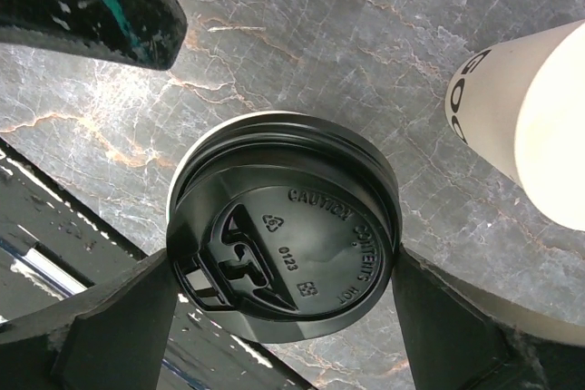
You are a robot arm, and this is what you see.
Compute the lateral displacement of the white cup near (561, 96) from the center of the fingertips. Tell me briefly.
=> Close to 4.0 inches to the right.
How far past the fingertips, in the pointing direction, is the white cup near (561, 96)? Tell me briefly.
=> 1.7 inches ahead.
What is the distance that the fingertips are from the black lid near (284, 237)? Tell me briefly.
=> 0.9 inches, roughly.
